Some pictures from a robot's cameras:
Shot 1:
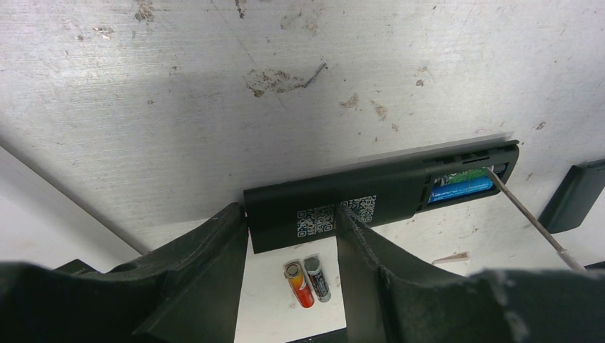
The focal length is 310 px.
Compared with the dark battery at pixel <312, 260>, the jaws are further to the left in the image.
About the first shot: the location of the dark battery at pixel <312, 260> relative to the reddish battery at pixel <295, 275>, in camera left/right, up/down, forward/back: 1.1 cm right, 0.7 cm up and 0.6 cm forward
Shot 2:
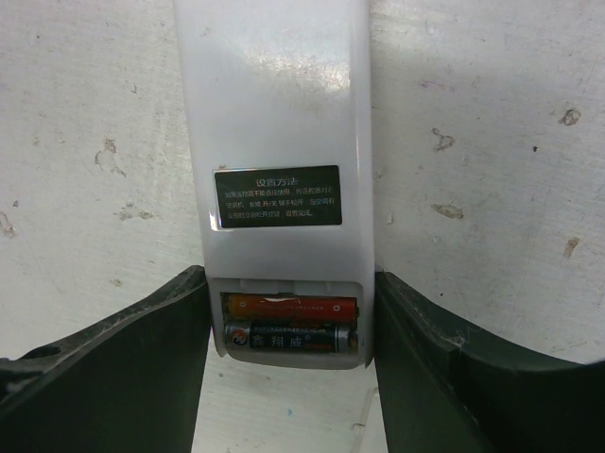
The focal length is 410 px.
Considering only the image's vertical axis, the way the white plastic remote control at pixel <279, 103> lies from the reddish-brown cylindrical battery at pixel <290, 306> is up.
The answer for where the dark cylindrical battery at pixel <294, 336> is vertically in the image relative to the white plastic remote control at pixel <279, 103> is down.
